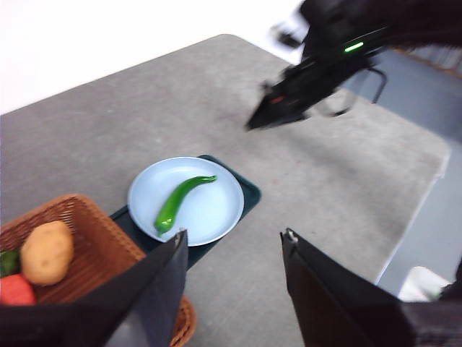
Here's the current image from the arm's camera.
- Which half of the photo, right or left, would you crop off to get rid of the part of the wicker basket located at column 105, row 252?
- Left.
- Cropping away the half of the image without the part of the wicker basket located at column 105, row 252, which half would be kept, left or right?
- Left.
